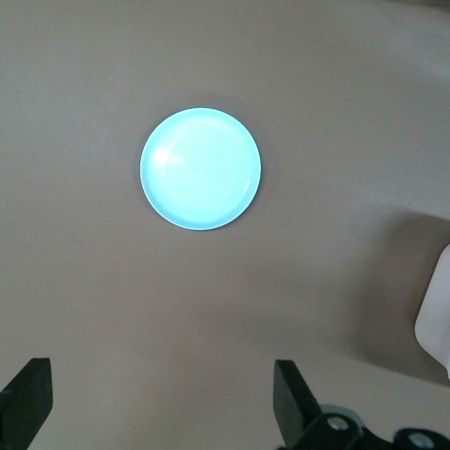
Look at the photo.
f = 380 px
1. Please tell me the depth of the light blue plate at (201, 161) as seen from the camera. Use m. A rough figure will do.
0.59 m.
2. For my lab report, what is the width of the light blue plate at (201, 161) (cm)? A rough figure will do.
19 cm.
